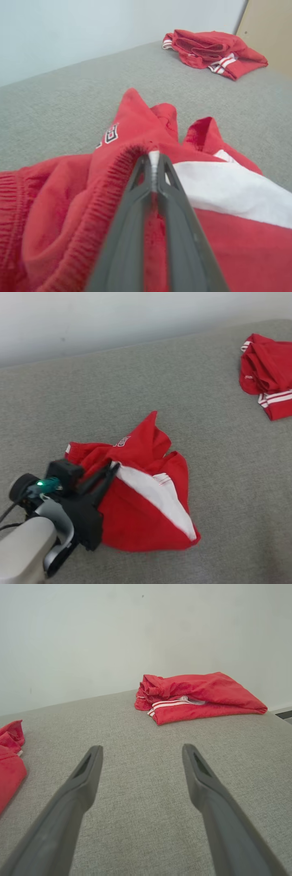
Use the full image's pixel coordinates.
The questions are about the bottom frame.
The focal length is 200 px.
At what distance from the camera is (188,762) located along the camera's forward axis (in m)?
0.101

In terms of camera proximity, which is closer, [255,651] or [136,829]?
[136,829]

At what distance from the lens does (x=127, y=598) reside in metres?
0.573

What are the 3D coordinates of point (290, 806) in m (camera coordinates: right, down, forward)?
(0.146, 0.078, 0.191)

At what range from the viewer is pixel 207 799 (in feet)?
0.257

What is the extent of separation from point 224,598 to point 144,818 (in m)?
0.696

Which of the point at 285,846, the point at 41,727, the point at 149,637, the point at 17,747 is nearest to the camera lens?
the point at 285,846

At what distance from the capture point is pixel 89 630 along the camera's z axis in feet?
1.923

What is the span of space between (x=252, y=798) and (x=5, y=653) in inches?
26.72

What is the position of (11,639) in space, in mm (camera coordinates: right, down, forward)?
(-364, -242, 554)

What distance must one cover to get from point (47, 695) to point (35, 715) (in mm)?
253

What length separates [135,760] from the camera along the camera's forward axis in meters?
0.262

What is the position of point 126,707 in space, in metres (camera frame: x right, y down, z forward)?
(-0.040, -0.045, 0.404)

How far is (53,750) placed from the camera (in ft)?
0.951

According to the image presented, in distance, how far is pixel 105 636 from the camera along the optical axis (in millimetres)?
601

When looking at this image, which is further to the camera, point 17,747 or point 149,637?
point 149,637

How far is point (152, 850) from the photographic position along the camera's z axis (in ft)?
0.550

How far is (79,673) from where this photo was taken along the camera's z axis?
629 millimetres

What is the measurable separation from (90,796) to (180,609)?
665mm

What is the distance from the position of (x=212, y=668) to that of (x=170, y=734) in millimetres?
504

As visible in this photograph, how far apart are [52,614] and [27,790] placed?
50.8cm

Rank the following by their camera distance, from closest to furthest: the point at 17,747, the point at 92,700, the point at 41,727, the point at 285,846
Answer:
the point at 285,846, the point at 17,747, the point at 41,727, the point at 92,700
